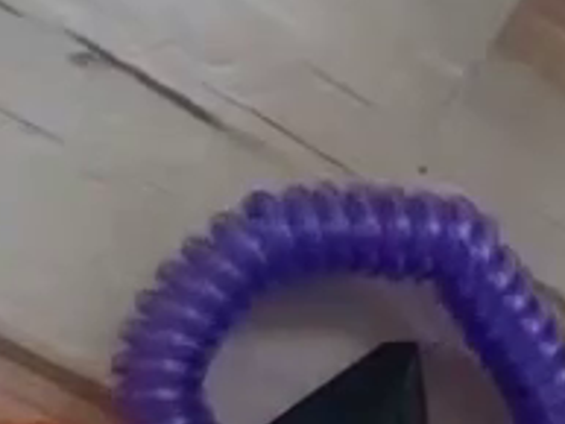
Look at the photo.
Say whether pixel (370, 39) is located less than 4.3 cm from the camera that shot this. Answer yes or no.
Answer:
No
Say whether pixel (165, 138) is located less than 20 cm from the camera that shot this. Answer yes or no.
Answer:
Yes
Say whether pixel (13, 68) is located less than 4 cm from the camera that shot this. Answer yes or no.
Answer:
No
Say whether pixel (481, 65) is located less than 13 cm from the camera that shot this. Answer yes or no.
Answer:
Yes
